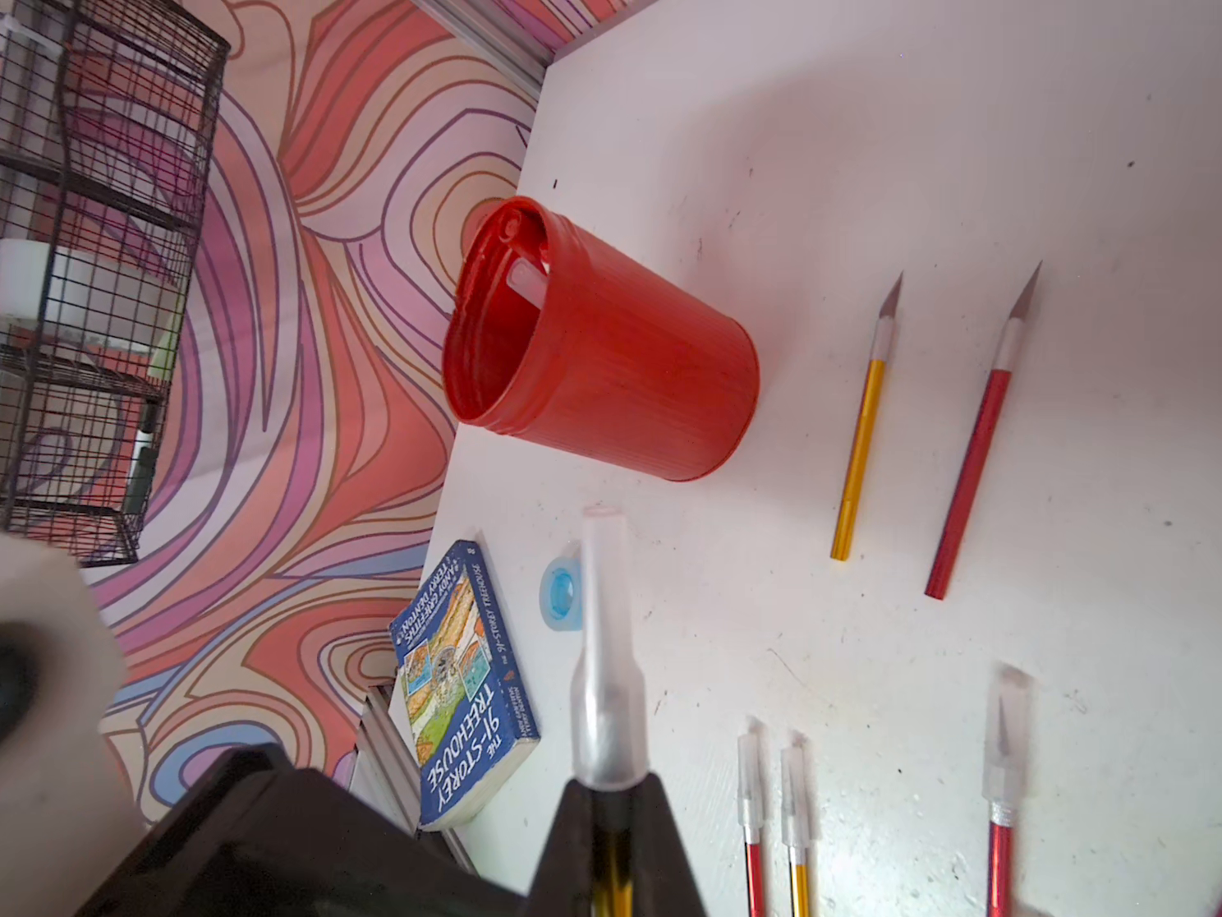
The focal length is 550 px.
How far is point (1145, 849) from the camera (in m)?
0.18
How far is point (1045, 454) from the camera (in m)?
0.22
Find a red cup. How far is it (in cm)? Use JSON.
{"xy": [609, 358], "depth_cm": 25.5}
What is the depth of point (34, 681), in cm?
7.8
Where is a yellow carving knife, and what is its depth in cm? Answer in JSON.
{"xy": [613, 887], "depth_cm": 8.1}
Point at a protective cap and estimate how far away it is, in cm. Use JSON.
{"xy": [605, 665], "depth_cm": 9.8}
